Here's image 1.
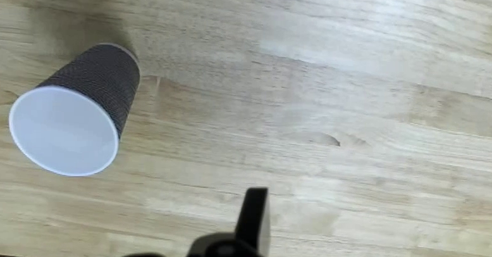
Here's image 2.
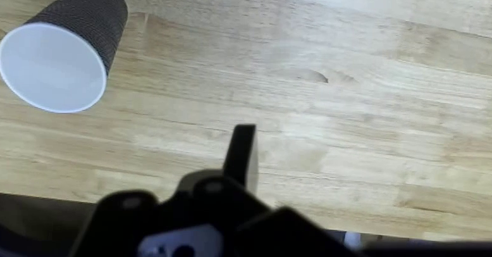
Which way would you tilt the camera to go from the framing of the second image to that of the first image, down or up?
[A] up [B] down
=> [A]
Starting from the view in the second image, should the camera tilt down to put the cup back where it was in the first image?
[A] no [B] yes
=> [A]
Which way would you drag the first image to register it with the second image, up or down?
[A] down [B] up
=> [B]
